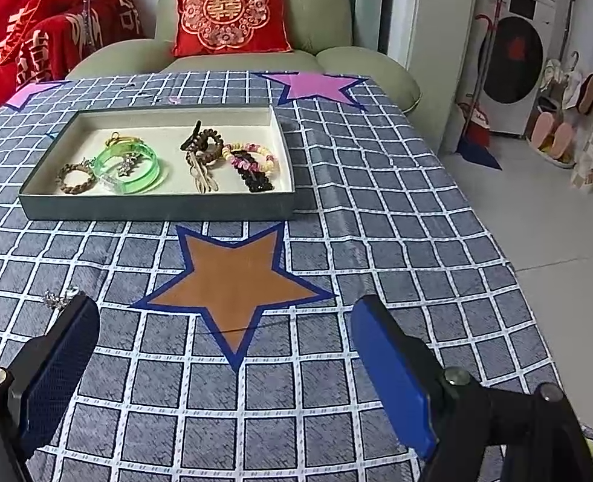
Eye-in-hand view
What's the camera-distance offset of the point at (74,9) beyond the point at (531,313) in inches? 25.4
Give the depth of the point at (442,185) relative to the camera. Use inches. 17.9
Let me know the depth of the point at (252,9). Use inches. 42.3
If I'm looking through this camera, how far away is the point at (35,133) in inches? 17.9
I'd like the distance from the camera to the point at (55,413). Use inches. 2.7
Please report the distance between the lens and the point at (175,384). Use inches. 9.3
